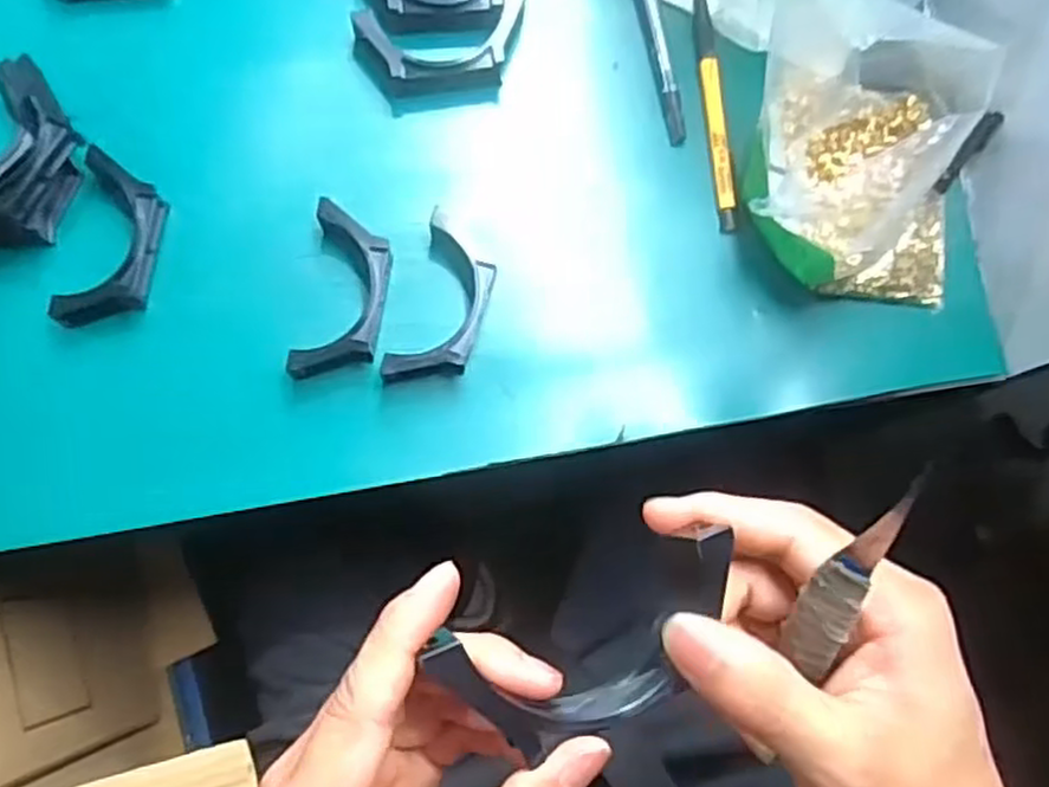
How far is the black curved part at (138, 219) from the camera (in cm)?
44.2
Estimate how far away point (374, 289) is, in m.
0.432
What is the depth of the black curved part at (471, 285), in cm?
44.3
